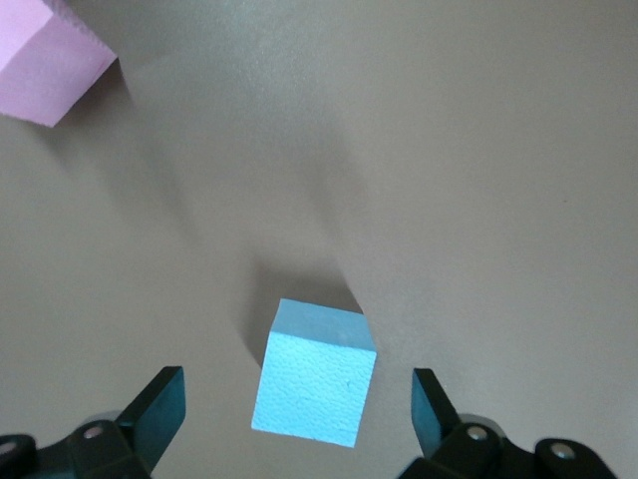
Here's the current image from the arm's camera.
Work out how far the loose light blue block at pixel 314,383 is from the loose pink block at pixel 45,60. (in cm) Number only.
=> 22.4
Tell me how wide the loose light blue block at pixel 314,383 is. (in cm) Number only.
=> 5.9
